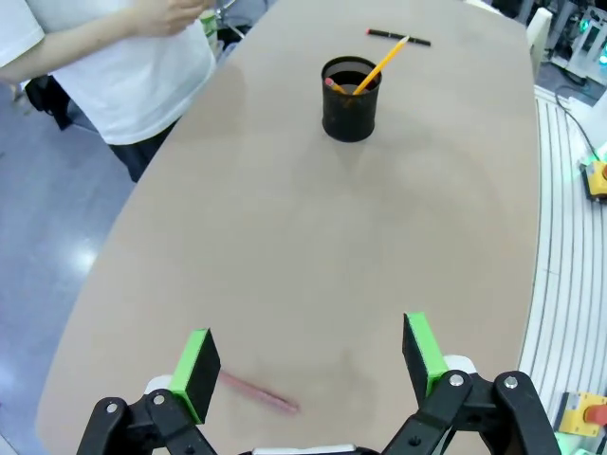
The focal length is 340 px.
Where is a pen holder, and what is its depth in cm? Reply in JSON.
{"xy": [348, 114], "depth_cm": 44.9}
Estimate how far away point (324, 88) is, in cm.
43.0
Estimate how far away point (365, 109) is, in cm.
44.5
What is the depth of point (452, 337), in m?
0.384
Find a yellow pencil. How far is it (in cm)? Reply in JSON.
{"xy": [358, 89], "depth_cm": 43.5}
